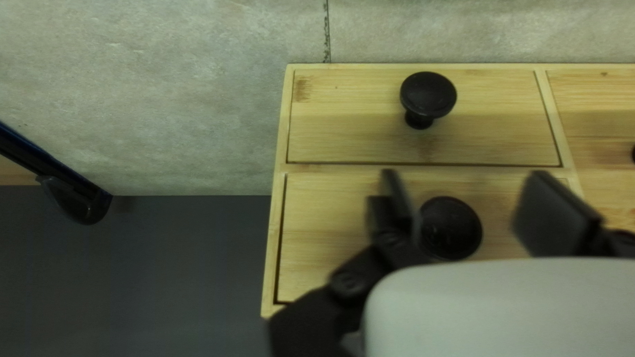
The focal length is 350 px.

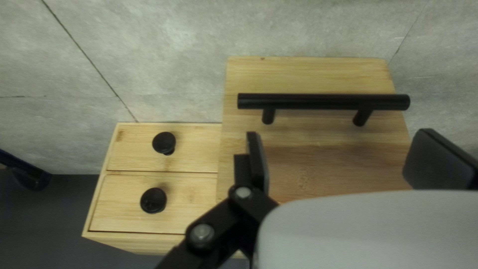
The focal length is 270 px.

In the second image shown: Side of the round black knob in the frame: left.
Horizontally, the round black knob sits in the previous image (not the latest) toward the right.
